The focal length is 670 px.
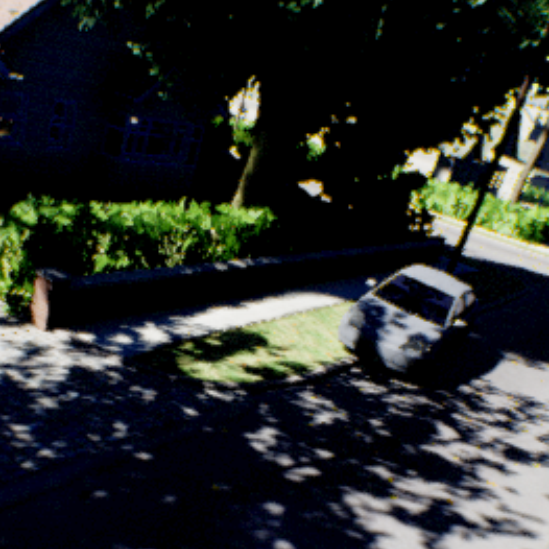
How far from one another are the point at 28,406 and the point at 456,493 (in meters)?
6.07

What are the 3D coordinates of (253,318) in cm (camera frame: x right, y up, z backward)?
(-50, -103, -1419)

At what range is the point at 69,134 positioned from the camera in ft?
74.9

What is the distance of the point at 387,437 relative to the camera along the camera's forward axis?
1061 cm

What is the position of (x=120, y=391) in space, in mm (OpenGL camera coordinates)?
(-2271, -1738, -9376)

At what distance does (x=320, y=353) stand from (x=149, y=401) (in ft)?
15.5

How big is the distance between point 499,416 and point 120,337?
24.0ft

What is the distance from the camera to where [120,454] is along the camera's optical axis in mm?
7824

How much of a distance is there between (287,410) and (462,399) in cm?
444

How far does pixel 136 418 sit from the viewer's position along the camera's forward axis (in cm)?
877

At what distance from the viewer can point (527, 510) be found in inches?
378

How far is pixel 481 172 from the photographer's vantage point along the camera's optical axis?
6310cm

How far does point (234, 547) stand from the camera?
677 centimetres

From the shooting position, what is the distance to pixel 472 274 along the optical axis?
2636 cm

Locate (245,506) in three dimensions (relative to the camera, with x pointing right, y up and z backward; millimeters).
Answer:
(-358, -2772, -7581)

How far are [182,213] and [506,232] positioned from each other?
30.9m

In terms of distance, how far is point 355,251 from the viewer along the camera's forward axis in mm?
20516
